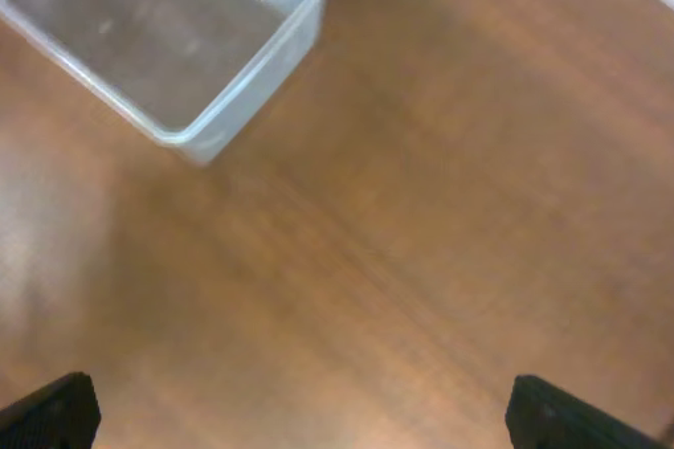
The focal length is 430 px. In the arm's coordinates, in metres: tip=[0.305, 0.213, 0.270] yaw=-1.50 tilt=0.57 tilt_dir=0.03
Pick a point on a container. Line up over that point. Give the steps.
Container: pixel (186, 61)
Spot straight below the gripper: (290, 323)
Gap right in the image ≈ -0.100 m
Gap up in the image ≈ 0.240 m
Image right, in the arm's axes = (cos(yaw), sin(yaw)) = (cos(-1.50), sin(-1.50)) = (0.071, -0.997)
Image up, in the arm's axes = (-sin(yaw), cos(yaw)) = (0.997, 0.071)
Move = gap right × image right + gap up × image up = -0.100 × (0.071, -0.997) + 0.240 × (0.997, 0.071) = (0.232, 0.117) m
New position = tip + move = (0.305, 0.213) + (0.232, 0.117) = (0.537, 0.330) m
Length of the move = √(0.232² + 0.117²) = 0.260 m
Already lined up (within 0.02 m)? 0.260 ≥ 0.02, so no
